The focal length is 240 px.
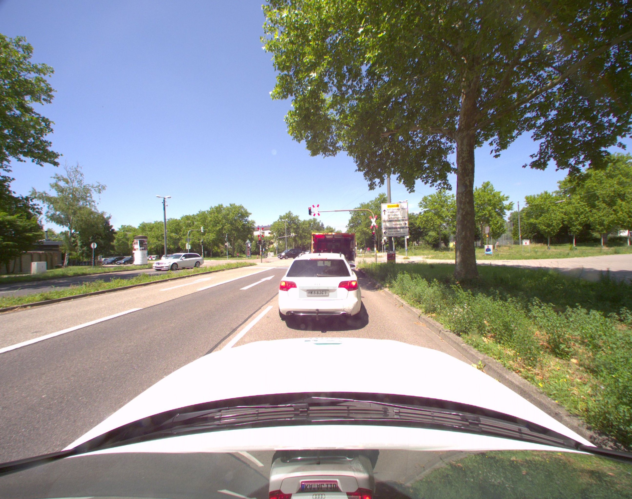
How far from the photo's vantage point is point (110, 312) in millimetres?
6088

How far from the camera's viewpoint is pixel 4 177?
12.6 metres

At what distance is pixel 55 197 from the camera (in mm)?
31022

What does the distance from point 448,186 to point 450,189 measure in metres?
0.13

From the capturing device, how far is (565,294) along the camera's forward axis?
5764 mm

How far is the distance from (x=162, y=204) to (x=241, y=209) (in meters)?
34.4

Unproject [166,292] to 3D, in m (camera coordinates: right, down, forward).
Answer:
(-5.85, 1.68, 8.97)

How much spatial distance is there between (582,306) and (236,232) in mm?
68761

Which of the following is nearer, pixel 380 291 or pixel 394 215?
pixel 380 291

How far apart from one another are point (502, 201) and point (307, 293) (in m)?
55.3

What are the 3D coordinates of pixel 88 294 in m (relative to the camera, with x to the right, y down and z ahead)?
(-8.40, 1.66, 8.54)

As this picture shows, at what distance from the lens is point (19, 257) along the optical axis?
21.9 metres

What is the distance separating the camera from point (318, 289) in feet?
14.6

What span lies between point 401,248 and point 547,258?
141 ft

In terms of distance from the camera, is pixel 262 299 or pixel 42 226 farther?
pixel 42 226

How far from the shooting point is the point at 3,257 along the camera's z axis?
853 inches

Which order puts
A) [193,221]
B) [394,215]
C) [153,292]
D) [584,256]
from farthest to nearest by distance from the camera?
[193,221] > [584,256] > [394,215] > [153,292]

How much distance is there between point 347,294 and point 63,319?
6.54m

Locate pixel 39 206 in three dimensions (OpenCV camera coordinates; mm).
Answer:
(-16632, -2404, 13987)

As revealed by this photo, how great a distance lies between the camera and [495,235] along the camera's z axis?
39.0 m

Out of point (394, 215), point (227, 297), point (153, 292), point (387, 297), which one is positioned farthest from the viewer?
point (394, 215)

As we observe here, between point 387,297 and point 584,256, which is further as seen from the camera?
point 584,256

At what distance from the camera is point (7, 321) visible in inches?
215
